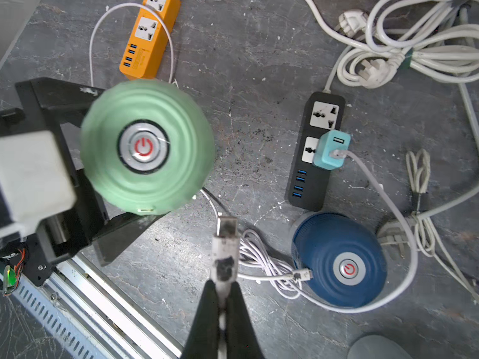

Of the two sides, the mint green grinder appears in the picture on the left.
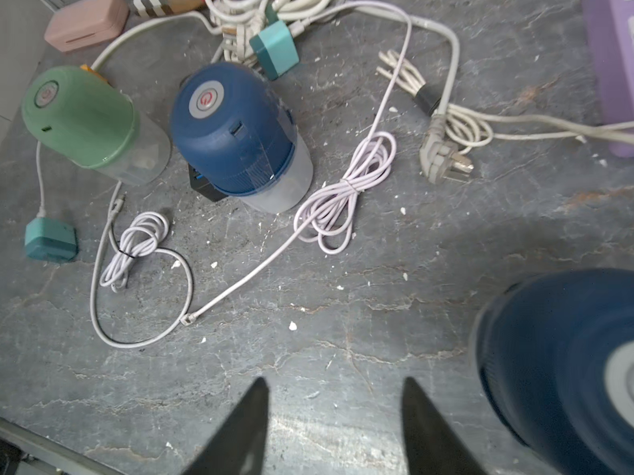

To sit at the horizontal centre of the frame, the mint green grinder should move right.
